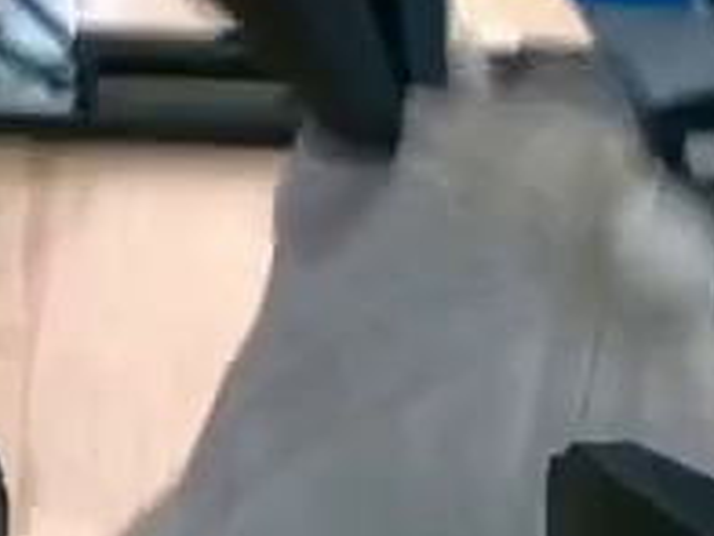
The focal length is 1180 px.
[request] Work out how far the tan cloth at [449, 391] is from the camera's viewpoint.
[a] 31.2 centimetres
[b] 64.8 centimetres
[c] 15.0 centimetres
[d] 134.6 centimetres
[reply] [c]
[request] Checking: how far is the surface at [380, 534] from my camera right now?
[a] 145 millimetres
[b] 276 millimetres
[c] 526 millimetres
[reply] [a]
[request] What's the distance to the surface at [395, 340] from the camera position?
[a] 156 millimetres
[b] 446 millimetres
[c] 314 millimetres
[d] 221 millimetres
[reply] [a]
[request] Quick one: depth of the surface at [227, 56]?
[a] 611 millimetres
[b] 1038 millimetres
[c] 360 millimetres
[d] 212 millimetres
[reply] [a]
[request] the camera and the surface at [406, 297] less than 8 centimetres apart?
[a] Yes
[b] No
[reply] [b]
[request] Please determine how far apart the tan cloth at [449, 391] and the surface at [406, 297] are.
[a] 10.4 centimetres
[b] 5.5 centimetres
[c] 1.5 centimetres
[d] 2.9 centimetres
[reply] [c]
